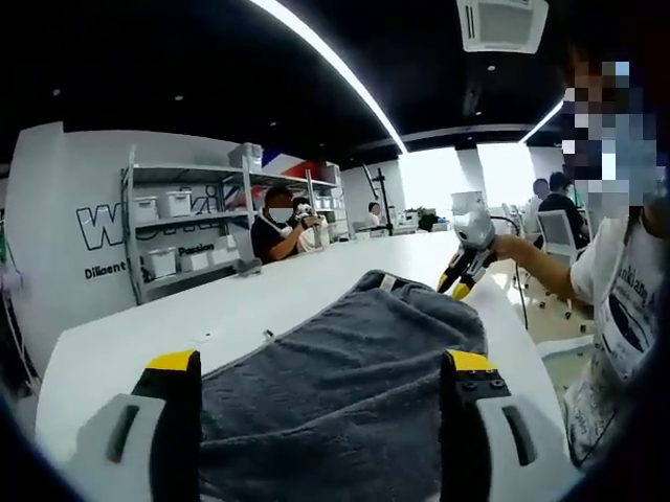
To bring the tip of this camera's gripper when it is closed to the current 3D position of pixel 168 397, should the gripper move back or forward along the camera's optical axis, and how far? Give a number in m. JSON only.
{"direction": "back", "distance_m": 0.072}

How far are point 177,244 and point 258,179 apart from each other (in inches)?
59.80

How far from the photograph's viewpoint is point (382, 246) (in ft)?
4.420

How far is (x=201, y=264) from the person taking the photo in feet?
6.826

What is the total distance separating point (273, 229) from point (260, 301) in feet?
3.323

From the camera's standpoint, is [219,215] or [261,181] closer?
[219,215]

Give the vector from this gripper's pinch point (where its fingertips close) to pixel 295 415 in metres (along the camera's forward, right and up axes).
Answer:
(0.052, -0.029, -0.114)

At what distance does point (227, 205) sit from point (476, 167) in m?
5.585

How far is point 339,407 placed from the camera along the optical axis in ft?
0.607

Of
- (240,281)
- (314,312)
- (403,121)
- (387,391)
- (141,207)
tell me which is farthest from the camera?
(403,121)

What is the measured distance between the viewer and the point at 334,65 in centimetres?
163.8

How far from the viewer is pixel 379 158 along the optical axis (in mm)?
5704

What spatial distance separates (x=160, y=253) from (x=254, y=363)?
2077mm

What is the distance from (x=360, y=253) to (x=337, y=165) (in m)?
4.843

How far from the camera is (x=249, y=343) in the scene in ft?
1.168

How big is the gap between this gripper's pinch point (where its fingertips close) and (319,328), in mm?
272

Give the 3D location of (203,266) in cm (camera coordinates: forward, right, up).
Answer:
(209.7, -132.3, -14.7)

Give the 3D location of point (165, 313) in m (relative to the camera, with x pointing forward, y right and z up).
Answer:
(0.559, -0.526, -0.198)

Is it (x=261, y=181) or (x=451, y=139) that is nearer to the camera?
(x=261, y=181)

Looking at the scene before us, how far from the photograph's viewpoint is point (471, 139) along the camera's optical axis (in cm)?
416.3

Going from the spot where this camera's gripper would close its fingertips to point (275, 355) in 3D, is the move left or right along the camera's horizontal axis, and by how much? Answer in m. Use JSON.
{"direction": "left", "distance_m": 0.077}

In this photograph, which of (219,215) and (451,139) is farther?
(451,139)

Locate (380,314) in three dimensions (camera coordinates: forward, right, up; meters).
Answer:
(0.407, 0.102, -0.119)

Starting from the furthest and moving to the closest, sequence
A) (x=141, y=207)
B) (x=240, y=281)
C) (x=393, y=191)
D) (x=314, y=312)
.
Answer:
(x=393, y=191)
(x=141, y=207)
(x=240, y=281)
(x=314, y=312)

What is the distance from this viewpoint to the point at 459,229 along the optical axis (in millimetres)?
395

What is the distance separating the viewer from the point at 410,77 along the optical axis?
2.379 metres

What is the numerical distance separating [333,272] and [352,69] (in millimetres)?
2248
